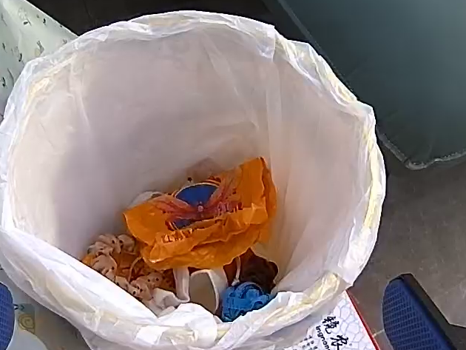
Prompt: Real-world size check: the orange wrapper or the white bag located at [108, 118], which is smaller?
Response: The orange wrapper.

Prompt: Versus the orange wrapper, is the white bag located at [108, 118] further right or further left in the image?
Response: Left.

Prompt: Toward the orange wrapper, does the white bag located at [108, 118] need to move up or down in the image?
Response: Down.

